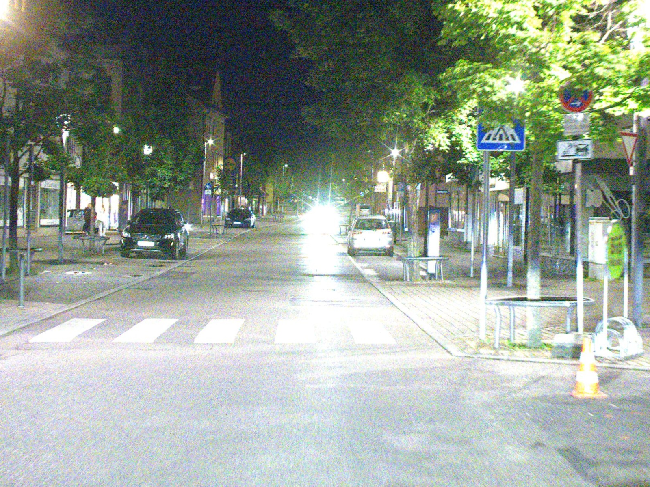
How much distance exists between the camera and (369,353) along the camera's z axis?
52.9 ft

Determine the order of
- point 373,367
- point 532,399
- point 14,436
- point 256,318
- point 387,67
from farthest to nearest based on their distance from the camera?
point 387,67 > point 256,318 > point 373,367 > point 532,399 > point 14,436

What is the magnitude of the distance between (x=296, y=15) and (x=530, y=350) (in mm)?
18870

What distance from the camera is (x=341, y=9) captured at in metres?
32.3

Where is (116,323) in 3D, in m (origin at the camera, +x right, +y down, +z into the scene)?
(-3.02, 1.16, 20.19)

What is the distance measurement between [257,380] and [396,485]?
5.40 metres

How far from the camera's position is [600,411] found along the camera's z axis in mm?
11286

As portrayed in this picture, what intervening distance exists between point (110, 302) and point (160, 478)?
17.1 m

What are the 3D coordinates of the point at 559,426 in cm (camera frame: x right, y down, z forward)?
(175, 136, 1044)

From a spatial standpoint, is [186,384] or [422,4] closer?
[186,384]

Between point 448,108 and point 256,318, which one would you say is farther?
point 448,108

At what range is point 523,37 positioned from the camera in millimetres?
15507

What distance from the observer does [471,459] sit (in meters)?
9.07

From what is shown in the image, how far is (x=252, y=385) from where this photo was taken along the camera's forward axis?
42.1 ft

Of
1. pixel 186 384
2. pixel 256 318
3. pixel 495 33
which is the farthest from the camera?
pixel 256 318

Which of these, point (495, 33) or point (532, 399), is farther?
point (495, 33)

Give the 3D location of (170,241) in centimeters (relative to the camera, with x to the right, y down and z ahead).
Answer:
(-510, -7, 4586)

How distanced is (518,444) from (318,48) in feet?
76.9

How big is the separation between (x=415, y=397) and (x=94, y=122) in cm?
2327

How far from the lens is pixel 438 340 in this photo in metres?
18.0

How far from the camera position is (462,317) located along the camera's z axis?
21938 mm

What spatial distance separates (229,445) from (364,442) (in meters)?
0.94

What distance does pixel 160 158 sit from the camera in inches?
2376
